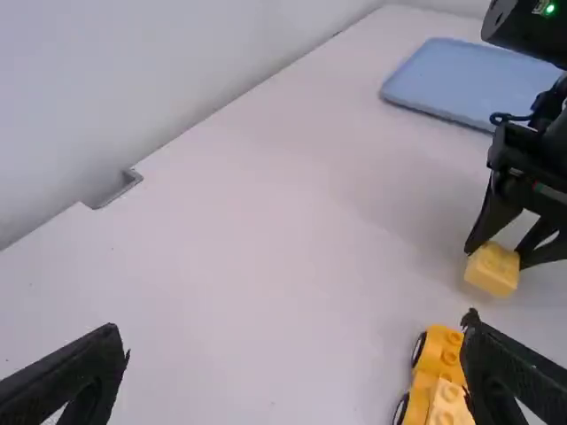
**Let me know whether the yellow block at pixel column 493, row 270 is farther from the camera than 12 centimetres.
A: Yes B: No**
A

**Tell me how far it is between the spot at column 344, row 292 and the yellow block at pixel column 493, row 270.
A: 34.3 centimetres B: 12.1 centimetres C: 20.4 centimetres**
B

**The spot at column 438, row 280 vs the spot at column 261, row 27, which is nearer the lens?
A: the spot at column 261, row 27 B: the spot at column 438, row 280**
B

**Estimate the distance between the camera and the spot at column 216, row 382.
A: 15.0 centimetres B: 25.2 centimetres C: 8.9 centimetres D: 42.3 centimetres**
B

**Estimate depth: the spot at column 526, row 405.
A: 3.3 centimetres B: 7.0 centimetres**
B

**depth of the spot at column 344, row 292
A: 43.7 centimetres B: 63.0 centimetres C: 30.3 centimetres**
C

